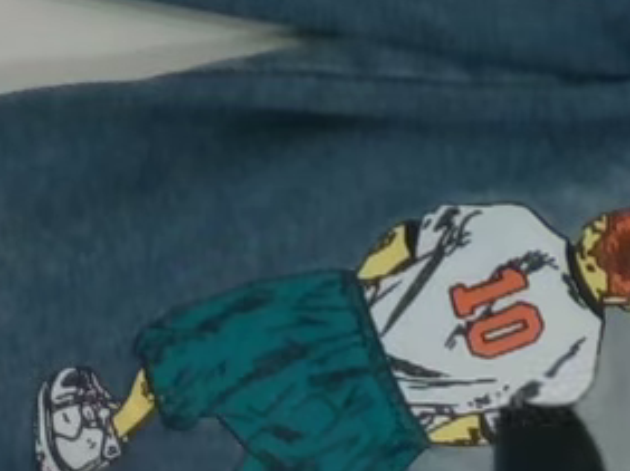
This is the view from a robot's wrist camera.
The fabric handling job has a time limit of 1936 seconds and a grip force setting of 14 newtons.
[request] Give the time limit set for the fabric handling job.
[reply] The time limit is 1936 seconds.
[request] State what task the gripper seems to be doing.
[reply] It seems to be handling a piece of blue fabric with a cartoon print, perhaps to fold or straighten it.
[request] distance camera the spot located at <333, 378>
Report lengths in meters.
[reply] 0.295
[request] what depth is pixel <624, 246> at
Report lengths in meters.
[reply] 0.309
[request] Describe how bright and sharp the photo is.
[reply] The photo is dimly lit and a little soft, though the printed figure is still clear.
[request] From the camera, how far is pixel <586, 295> in meters?
[reply] 0.306
[request] Along the viewing direction, how far away is pixel <242, 161> in meters?
[reply] 0.299
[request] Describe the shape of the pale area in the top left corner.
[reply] It is a wedge that narrows to a point toward the right.
